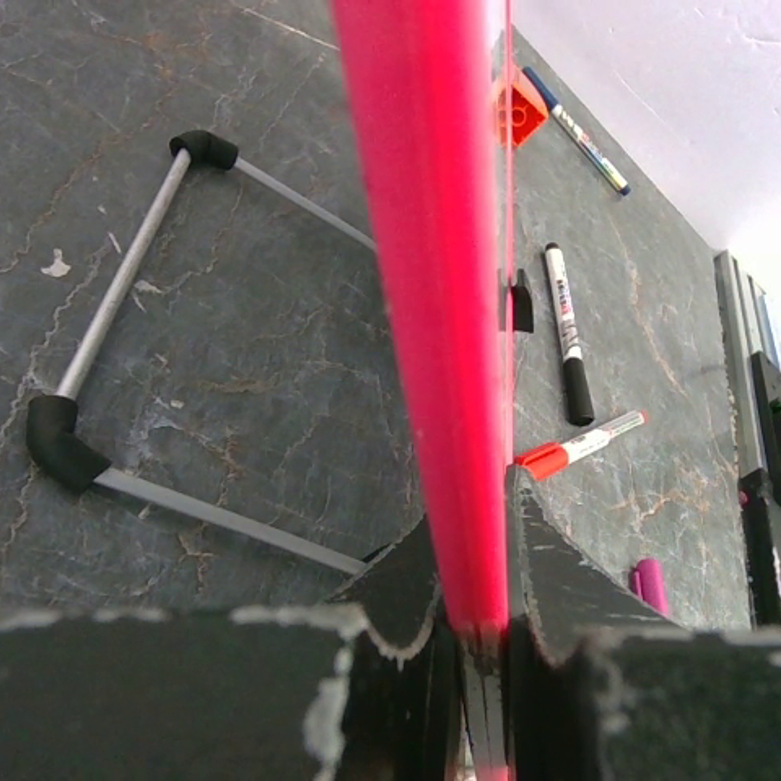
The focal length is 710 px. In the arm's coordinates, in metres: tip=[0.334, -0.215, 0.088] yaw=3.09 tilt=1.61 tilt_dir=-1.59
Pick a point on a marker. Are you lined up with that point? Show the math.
Marker: pixel (573, 370)
Spot straight below the gripper: (293, 620)
Error right in the picture ≈ 0.129 m
Error up in the picture ≈ 0.180 m
Picture right, in the arm's axes = (cos(yaw), sin(yaw)) = (cos(3.09), sin(3.09)) = (-0.999, 0.052)
Picture up, in the arm's axes = (-sin(yaw), cos(yaw)) = (-0.052, -0.999)
Move = error right × picture right + error up × picture up = 0.129 × (-0.999, 0.052) + 0.180 × (-0.052, -0.999) = (-0.138, -0.173) m
Goal = tip + move = (0.334, -0.215) + (-0.138, -0.173) = (0.196, -0.388) m
Distance to move = √((-0.138)² + (-0.173)²) = 0.221 m
Lined up (within 0.02 m)? 0.221 ≥ 0.02, so no
